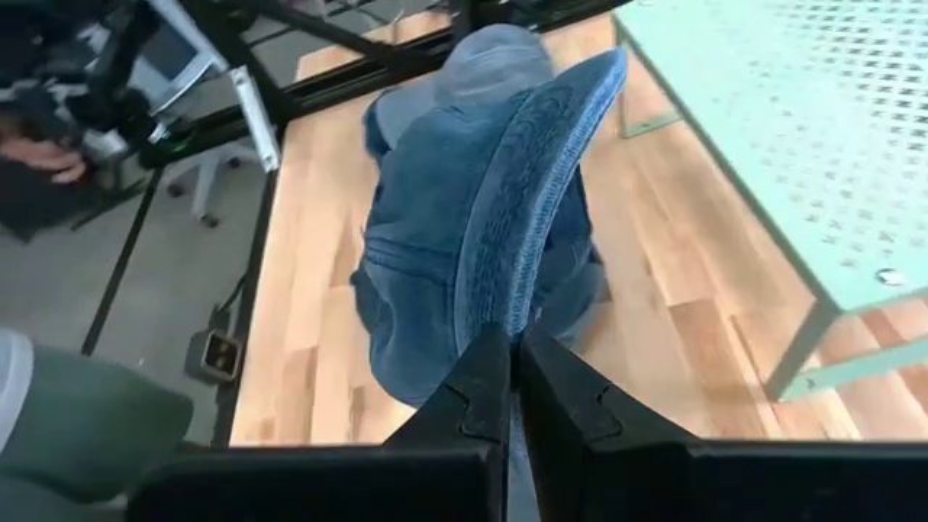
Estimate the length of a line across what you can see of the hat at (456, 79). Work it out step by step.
Real size ≈ 22.0 cm
Endpoints: (377, 115), (541, 42)
Size in the image = sqrt((541 - 377)^2 + (115 - 42)^2) = 180 px
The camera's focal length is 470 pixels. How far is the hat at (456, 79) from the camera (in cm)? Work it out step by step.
Depth = focal length * real size / size in the image = 470 * 22.0 / 180 = 57.4 cm
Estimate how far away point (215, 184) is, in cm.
230.5
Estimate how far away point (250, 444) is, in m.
0.47
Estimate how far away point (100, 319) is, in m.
2.03
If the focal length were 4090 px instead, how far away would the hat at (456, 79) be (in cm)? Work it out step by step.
Depth = focal length * real size / size in the image = 4090 * 22.0 / 180 = 499.9 cm
